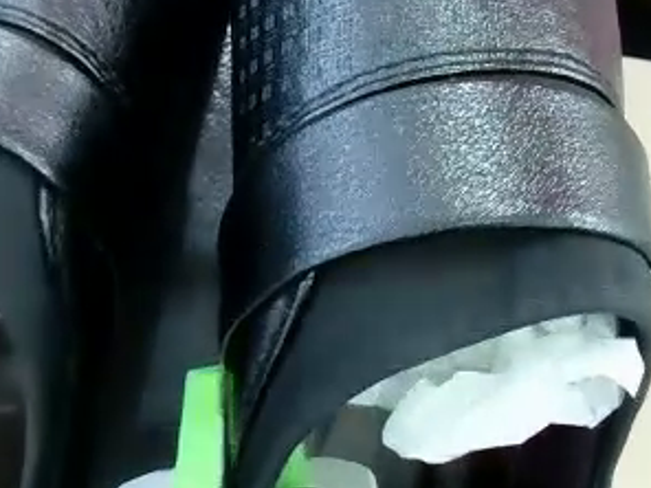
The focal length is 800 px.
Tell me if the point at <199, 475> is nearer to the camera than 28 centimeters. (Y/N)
Y
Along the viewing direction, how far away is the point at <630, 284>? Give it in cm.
10.1
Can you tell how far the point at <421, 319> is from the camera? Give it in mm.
98
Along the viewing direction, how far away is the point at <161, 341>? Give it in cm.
21.0
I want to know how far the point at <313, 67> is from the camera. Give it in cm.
11.4
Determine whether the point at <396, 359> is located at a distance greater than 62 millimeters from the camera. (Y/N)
Y
